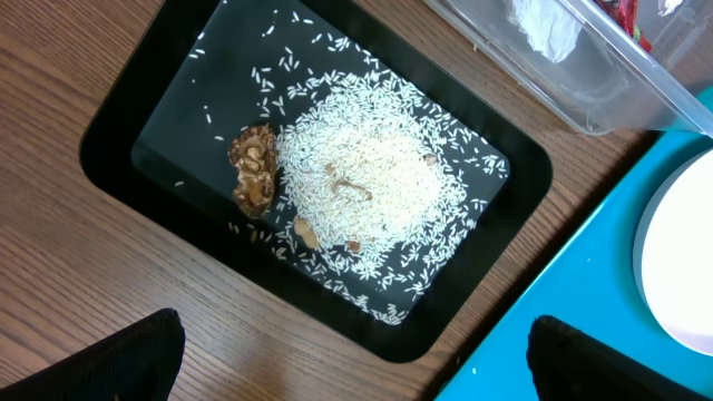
Question: How much approach distance remains between the fingertips and the black tray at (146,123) in cm?
Answer: roughly 18.3 centimeters

Question: Tell me the sideways distance I'd have to cover to line up with the black tray. [cm]
Answer: 15.0 centimeters left

Question: In the wrist cam, what up/down offset separates the end effector's pointing axis from the black tray in cm?
Answer: 1.0 centimeters up

